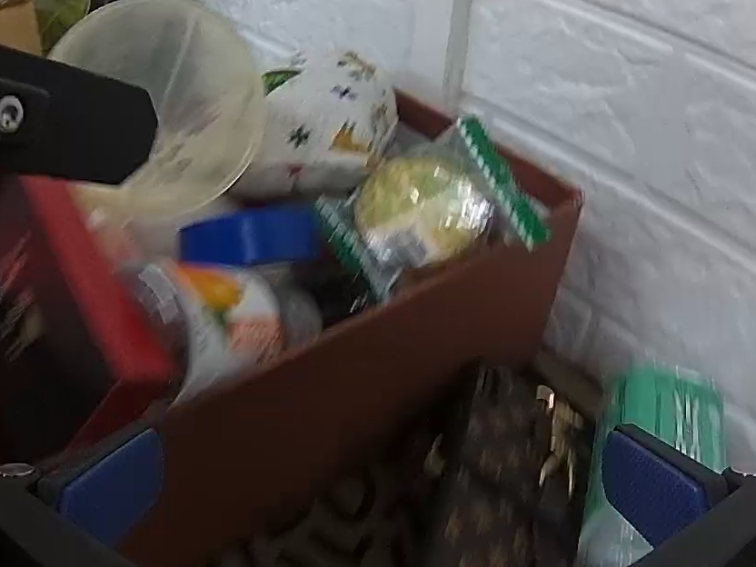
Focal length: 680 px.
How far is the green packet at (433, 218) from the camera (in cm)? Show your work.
True span: about 7.6 cm
Opposite edges: (347, 267), (512, 174)
Span in the image = sqrt((512 - 347)^2 + (267 - 174)^2) = 189 px
Distance from the camera = focal length * true span / span in the image = 680 * 7.6 / 189 = 27.3 cm
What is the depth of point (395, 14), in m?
0.402
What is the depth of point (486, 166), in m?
0.273
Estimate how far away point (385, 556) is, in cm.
26.2
